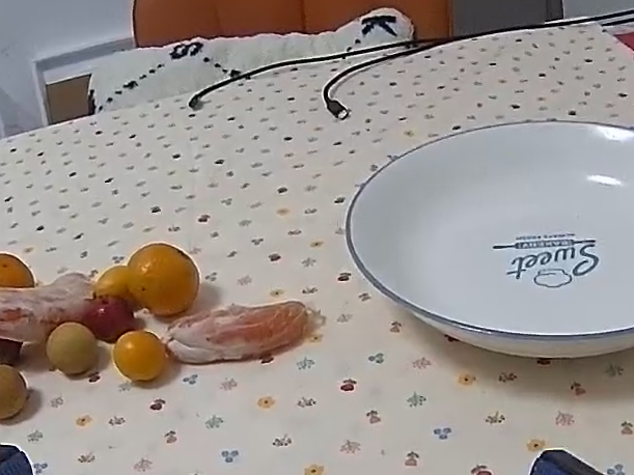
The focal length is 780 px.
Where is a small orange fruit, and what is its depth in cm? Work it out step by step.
Pixel: (164, 278)
Endpoints: (128, 262), (195, 295)
Size in the image = sqrt((195 - 128)^2 + (295 - 262)^2) = 75 px
Physical size: about 4.0 cm
Depth = focal length * physical size / size in the image = 780 * 4.0 / 75 = 41.6 cm
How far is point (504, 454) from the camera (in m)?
0.289
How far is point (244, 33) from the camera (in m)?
1.115
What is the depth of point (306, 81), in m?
0.689
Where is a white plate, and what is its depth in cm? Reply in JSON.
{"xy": [522, 235], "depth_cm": 40.5}
